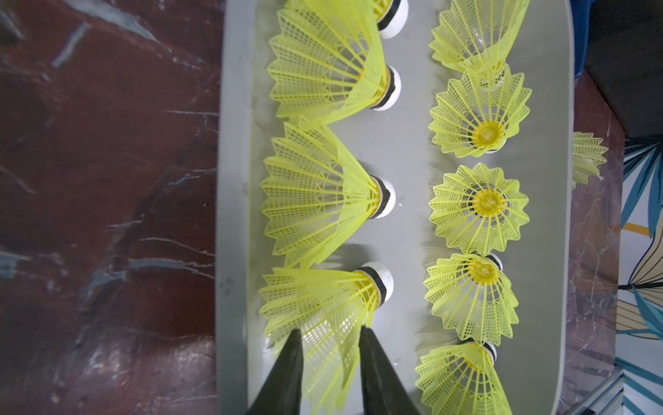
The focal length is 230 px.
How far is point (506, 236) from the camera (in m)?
0.168
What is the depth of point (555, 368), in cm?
18.9
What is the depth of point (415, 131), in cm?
18.6
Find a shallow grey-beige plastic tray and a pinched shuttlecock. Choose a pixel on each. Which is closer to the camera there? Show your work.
Shallow grey-beige plastic tray: pixel (387, 137), depth ≈ 17.3 cm
Pinched shuttlecock: pixel (477, 203), depth ≈ 21.3 cm
Compare the depths: 17.3 < 21.3
Closer to the camera: shallow grey-beige plastic tray
